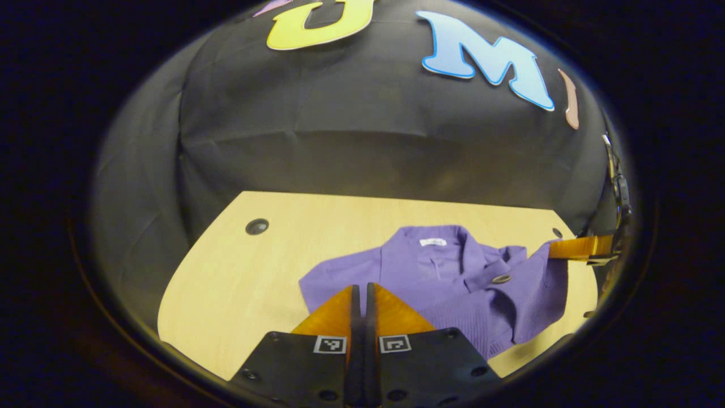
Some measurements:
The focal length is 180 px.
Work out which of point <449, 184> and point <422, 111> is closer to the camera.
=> point <422, 111>
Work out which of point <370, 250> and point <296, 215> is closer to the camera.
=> point <370, 250>
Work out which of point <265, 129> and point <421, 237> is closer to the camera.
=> point <421, 237>
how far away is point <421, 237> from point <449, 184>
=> The distance is about 21.3 cm.
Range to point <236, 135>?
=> Around 40.6 cm.
